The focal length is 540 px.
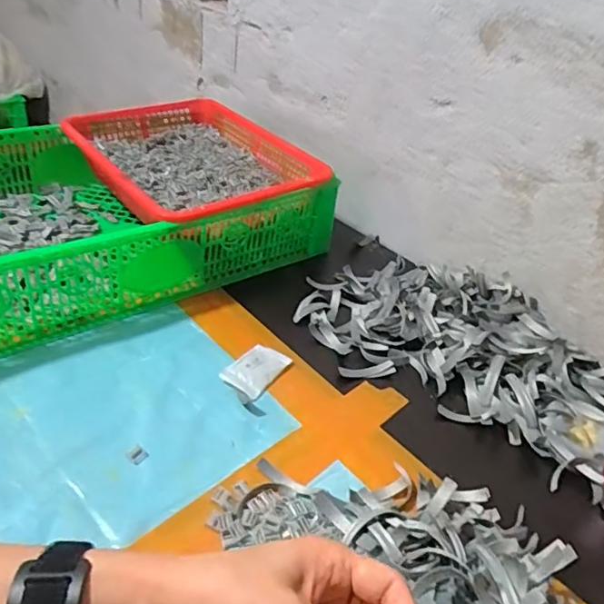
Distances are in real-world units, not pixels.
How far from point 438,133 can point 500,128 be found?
0.237 feet

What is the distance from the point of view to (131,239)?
1.620ft

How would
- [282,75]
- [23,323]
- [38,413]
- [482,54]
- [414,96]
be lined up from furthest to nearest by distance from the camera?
1. [282,75]
2. [414,96]
3. [482,54]
4. [23,323]
5. [38,413]

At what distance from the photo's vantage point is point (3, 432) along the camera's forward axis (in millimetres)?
412

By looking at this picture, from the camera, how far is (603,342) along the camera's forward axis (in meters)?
0.567

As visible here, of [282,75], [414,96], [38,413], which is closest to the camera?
[38,413]

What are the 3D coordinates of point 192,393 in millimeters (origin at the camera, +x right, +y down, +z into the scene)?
(-95, 79, 465)

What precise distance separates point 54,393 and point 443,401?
1.131ft

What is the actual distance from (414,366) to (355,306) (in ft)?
0.339

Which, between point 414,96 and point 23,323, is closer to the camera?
point 23,323

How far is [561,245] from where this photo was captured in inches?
22.30

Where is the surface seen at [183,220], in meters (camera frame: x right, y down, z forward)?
(-0.114, -0.079, 0.514)

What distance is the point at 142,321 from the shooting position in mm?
537

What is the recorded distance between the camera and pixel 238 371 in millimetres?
487

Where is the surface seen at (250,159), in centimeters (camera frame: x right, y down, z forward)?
(-6.8, -18.8, 69.7)

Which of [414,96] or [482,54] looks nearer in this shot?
[482,54]

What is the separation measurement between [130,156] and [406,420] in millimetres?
489

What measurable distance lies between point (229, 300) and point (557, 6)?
42.5 cm

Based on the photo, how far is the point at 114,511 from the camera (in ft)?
1.231

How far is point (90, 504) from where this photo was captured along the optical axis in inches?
14.85

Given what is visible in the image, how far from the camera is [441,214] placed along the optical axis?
26.13 inches

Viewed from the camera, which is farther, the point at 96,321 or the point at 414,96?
the point at 414,96

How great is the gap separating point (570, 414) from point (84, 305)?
462 millimetres
